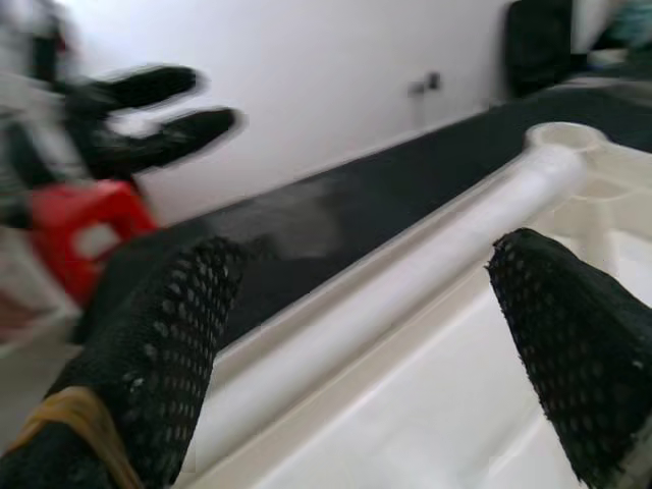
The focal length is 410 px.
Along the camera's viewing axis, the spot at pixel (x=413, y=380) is 0.215 meters out.
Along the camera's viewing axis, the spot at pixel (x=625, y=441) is 0.061 meters out.
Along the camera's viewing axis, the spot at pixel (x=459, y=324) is 0.237 meters out.
